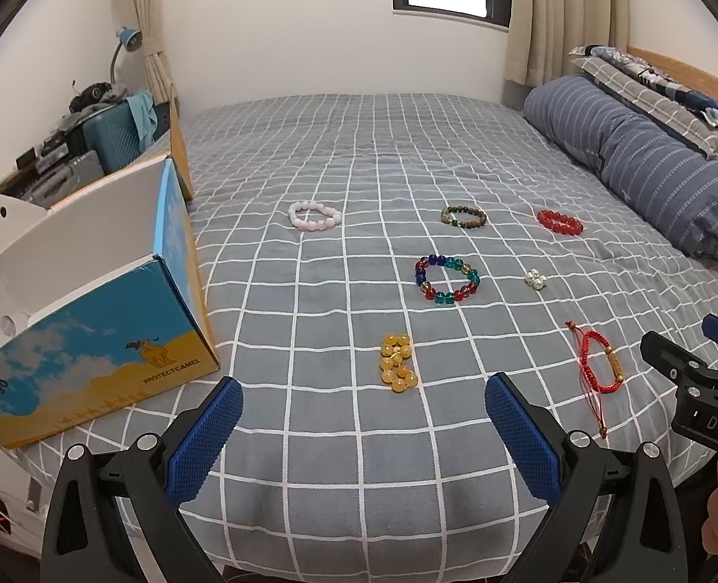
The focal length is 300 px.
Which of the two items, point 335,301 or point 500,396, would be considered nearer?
point 500,396

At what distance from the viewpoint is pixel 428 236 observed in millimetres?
340

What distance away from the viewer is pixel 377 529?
0.447ft

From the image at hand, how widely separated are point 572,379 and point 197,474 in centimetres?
26.0

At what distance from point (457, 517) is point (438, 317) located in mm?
164

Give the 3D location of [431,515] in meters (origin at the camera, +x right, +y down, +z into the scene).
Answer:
(0.043, 0.135, 0.139)

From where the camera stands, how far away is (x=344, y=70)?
0.958m

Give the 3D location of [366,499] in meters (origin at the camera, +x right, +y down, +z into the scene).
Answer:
(0.004, 0.126, 0.150)

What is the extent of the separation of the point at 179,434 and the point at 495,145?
35.90 inches

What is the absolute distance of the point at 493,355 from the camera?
219mm

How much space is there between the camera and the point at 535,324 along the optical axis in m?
0.242

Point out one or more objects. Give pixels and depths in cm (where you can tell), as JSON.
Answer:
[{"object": "lamp", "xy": [123, 42]}, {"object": "rolled blue striped duvet", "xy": [658, 163]}, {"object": "yellow bead bracelet", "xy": [398, 363]}, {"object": "grey checked bedspread", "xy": [347, 139], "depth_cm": 70.1}]

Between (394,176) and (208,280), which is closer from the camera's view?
(208,280)

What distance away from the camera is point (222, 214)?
400 mm

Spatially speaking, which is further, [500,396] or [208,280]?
[208,280]

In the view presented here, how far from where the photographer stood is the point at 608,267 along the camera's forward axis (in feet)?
1.001

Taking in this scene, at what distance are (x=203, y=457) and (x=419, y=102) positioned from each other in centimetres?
117.1

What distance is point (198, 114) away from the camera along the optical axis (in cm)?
98.0
